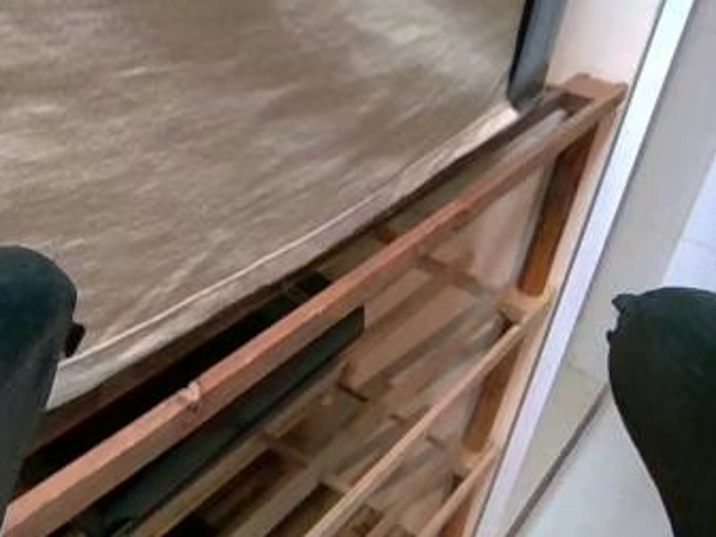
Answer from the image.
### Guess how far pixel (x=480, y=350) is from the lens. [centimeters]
73.2cm, roughly.

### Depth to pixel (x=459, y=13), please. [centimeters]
Looks like 37.7cm.

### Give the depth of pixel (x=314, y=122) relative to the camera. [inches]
Estimated at 12.1in.

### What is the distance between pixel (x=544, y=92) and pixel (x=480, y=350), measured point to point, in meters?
0.229m or so.

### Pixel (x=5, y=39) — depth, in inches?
7.4in.

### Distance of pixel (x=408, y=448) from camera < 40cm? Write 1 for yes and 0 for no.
0

